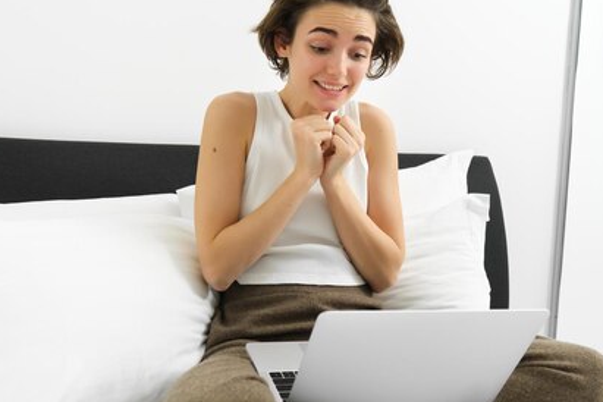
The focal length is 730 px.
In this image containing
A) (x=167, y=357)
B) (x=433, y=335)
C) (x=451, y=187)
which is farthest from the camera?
(x=451, y=187)

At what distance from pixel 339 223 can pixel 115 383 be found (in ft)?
1.57

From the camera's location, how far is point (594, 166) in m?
2.15

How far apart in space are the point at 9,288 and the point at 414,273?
0.76 meters

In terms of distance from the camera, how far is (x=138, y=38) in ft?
5.38

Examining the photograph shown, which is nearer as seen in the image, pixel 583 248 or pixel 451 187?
pixel 451 187

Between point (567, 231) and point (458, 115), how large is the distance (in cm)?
51

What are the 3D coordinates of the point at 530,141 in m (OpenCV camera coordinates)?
(0.66, -0.17, 2.09)

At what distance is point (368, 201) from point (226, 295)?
1.12 ft

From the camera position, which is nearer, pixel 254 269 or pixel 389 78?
pixel 254 269

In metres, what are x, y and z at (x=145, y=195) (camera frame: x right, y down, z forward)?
(-0.32, -0.01, 1.53)

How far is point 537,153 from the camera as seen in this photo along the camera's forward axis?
211 cm

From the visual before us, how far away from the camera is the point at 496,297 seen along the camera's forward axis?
6.21 feet

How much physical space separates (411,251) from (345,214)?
0.84ft

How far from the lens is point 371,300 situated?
1.35 meters

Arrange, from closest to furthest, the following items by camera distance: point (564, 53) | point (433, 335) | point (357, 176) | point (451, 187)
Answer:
point (433, 335)
point (357, 176)
point (451, 187)
point (564, 53)

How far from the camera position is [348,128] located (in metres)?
1.36

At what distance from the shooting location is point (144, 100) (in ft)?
5.46

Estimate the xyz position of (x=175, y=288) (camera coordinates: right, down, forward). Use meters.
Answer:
(-0.21, 0.15, 1.24)

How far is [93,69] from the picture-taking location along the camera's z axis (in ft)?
5.27

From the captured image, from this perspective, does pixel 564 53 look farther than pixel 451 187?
Yes

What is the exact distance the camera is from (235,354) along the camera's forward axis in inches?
45.9

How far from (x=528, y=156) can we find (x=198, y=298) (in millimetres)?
1209
